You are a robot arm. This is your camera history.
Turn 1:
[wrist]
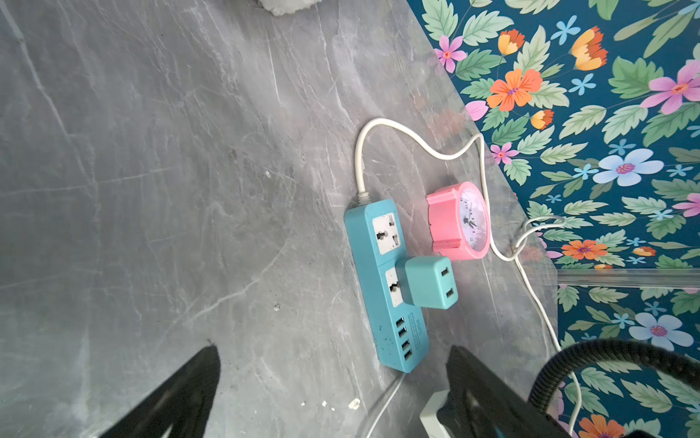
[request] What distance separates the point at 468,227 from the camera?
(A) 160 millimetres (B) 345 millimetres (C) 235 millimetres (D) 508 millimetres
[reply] (B) 345 millimetres
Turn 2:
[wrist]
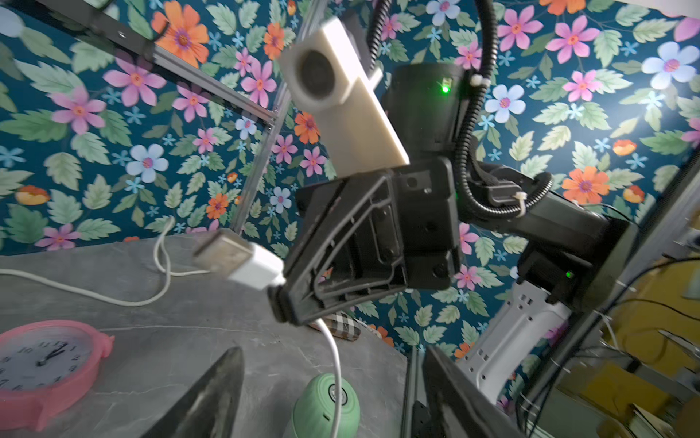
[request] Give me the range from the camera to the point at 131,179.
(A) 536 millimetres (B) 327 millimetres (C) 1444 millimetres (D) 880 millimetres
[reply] (A) 536 millimetres
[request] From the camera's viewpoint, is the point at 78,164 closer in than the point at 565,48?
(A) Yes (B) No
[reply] (A) Yes
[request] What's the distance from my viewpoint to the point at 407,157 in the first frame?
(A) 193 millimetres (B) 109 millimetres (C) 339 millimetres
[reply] (C) 339 millimetres
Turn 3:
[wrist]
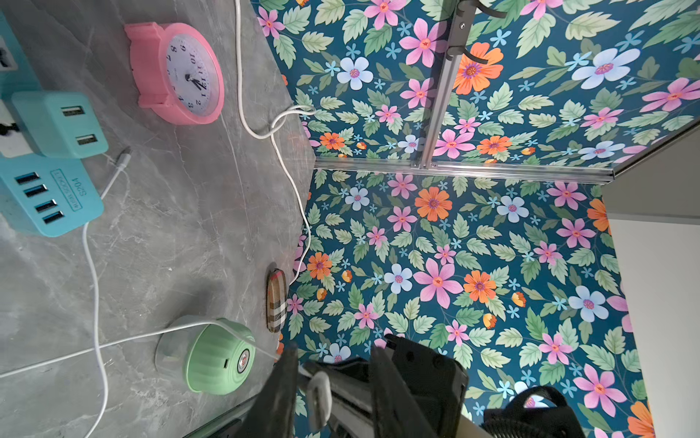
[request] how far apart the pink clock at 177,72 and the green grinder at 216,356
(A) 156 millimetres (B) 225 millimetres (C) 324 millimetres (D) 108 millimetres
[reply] (C) 324 millimetres
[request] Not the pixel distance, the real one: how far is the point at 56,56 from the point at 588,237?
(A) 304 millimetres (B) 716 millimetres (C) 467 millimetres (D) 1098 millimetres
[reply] (D) 1098 millimetres
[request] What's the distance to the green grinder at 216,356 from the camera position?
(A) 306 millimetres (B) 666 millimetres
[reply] (A) 306 millimetres
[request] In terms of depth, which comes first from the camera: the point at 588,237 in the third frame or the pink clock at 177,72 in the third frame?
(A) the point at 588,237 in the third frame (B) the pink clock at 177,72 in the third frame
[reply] (B) the pink clock at 177,72 in the third frame
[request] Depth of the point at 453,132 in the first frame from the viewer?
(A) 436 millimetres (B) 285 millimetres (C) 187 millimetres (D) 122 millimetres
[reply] (A) 436 millimetres
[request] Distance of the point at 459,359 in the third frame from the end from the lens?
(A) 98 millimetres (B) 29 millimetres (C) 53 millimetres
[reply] (A) 98 millimetres
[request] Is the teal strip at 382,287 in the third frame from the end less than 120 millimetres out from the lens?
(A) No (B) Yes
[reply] (A) No
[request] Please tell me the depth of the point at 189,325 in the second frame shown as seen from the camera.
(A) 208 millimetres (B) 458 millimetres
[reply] (B) 458 millimetres
